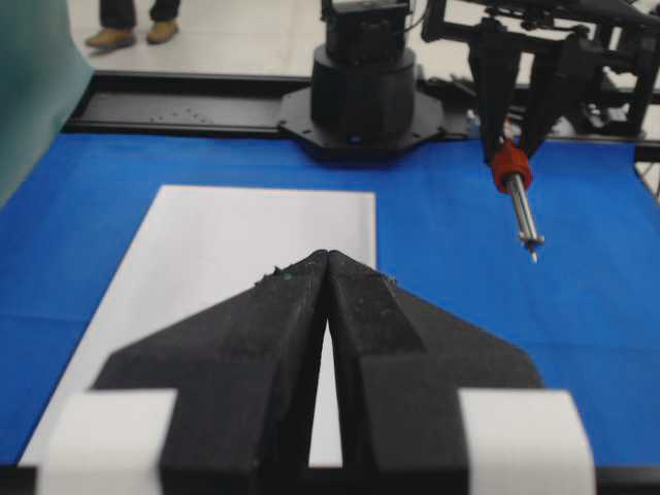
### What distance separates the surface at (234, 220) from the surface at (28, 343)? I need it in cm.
21.0

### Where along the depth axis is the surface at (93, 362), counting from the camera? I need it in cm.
44.1

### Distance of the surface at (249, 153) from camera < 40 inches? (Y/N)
Y

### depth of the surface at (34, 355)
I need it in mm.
447

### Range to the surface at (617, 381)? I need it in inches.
17.1

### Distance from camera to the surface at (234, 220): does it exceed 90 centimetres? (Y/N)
N

